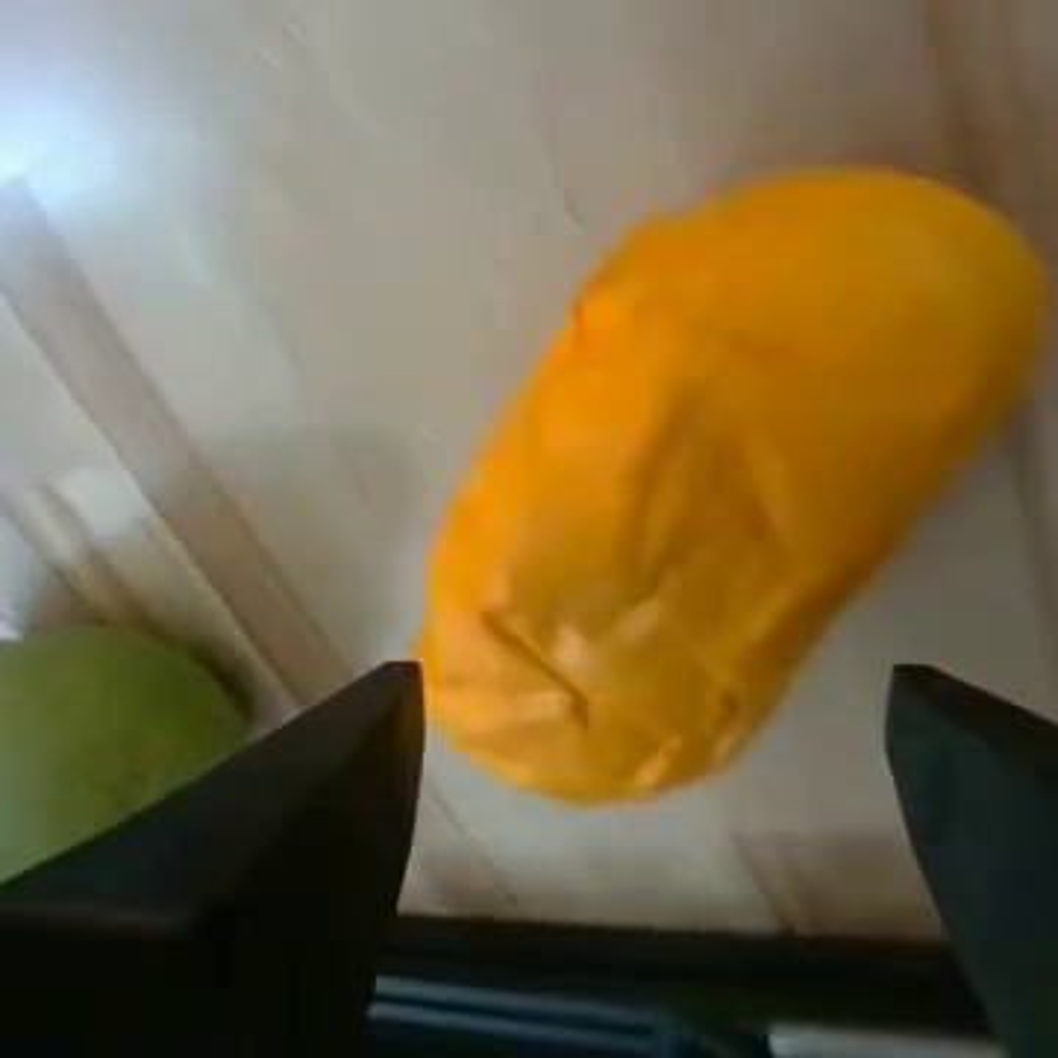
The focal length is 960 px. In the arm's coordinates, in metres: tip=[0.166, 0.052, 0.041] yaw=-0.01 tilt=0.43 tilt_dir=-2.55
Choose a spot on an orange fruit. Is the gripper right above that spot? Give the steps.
Orange fruit: at (727, 468)
Spot straight below the gripper: (660, 703)
Gap right in the picture ~ 0.004 m
Gap up in the picture ~ 0.029 m
Picture right, in the arm's axes = (cos(yaw), sin(yaw)) = (cos(-0.01), sin(-0.01)) = (1.000, -0.010)
Picture up, in the arm's axes = (-sin(yaw), cos(yaw)) = (0.010, 1.000)
Move = gap right * picture right + gap up * picture up = 0.004 * (1.000, -0.010) + 0.029 * (0.010, 1.000) = (0.004, 0.029) m
New position = tip + move = (0.166, 0.052) + (0.004, 0.029) = (0.170, 0.081) m
Length of the move = sqrt(0.004**2 + 0.029**2) = 0.029 m
Lined up (within 0.02 m)? 0.029 >= 0.02, so no
